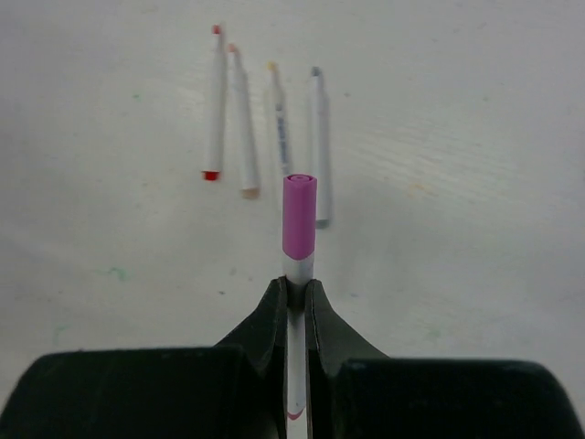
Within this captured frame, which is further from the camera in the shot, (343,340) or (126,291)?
(126,291)

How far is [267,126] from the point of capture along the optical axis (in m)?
0.262

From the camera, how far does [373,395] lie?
0.104 feet

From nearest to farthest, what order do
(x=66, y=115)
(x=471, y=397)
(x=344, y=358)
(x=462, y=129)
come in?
(x=471, y=397)
(x=344, y=358)
(x=462, y=129)
(x=66, y=115)

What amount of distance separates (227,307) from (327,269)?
0.290 feet

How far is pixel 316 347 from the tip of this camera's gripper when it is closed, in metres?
0.072

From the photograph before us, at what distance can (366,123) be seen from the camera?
0.247 m

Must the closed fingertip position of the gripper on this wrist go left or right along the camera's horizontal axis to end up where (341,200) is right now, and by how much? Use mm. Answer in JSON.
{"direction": "right", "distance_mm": 31}

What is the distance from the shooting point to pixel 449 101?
0.234 m

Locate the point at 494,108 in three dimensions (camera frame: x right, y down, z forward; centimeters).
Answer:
(12.5, -7.5, 22.9)

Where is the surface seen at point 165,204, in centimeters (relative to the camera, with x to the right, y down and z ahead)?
(-10.8, -1.7, 28.9)

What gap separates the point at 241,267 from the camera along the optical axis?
0.281 metres

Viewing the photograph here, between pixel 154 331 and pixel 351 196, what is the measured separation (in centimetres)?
20.3

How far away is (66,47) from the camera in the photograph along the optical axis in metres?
0.292

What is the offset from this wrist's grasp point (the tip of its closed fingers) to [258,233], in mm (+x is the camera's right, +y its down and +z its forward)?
(-30, -11, 125)

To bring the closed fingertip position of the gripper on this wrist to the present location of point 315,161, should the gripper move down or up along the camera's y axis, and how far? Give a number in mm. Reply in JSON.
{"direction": "up", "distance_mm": 63}

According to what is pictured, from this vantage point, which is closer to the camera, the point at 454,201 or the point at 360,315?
the point at 454,201

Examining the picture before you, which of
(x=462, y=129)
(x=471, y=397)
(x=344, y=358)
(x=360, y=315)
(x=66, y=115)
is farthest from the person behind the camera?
(x=66, y=115)

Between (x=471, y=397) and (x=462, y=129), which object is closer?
(x=471, y=397)

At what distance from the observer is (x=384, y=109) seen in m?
0.244

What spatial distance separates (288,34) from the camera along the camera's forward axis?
9.90 inches

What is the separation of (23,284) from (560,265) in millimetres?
440

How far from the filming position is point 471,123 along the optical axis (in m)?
0.233

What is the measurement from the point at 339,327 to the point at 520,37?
23.1 cm

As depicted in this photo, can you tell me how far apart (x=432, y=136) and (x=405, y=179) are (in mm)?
33

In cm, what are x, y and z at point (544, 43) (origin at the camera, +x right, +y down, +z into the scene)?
(15.1, -11.2, 21.9)

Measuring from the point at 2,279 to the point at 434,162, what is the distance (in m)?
0.395
